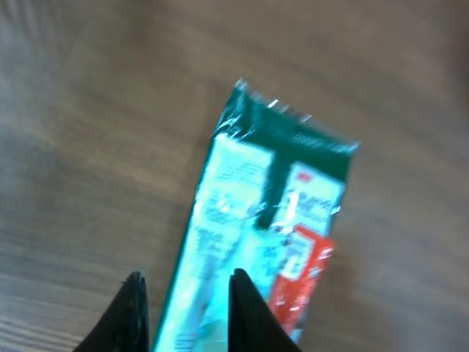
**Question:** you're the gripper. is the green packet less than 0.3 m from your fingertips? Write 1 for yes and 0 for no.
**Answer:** 1

